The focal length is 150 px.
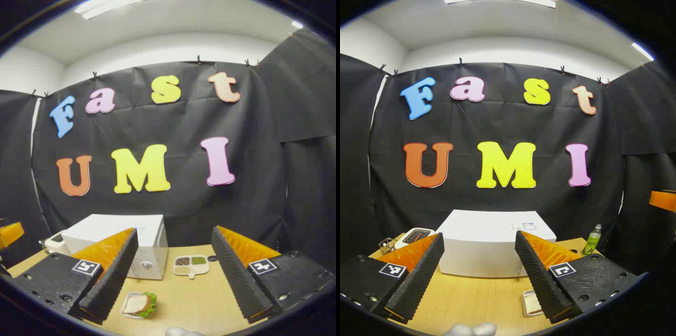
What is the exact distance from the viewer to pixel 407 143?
70.4 cm

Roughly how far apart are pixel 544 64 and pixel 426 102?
0.972 meters

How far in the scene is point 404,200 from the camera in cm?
68.1

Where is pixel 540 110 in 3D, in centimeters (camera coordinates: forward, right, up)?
(87.6, 21.9, 40.9)

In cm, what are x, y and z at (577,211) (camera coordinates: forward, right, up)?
(85.5, 46.2, -31.4)

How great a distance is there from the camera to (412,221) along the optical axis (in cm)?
68.6

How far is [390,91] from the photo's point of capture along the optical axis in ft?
2.179

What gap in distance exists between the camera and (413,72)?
708 millimetres

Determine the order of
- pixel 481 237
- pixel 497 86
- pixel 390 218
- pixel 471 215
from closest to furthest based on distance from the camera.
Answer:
1. pixel 481 237
2. pixel 471 215
3. pixel 390 218
4. pixel 497 86

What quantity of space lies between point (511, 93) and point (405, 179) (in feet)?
2.892

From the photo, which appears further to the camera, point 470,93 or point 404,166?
point 470,93

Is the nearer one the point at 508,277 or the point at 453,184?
the point at 508,277

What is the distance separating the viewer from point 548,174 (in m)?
0.869

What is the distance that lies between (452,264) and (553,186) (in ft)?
2.301

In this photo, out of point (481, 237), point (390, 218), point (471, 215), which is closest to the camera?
point (481, 237)

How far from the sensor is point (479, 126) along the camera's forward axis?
81.2 cm

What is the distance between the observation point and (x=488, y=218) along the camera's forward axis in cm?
55.2

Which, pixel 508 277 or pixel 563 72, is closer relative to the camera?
pixel 508 277

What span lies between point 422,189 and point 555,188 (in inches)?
30.34

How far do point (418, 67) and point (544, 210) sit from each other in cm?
143.8

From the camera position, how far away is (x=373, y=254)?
1.129 feet

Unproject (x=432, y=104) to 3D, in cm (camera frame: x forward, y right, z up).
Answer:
(74.6, -44.0, 44.5)

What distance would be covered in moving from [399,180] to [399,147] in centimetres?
22.2
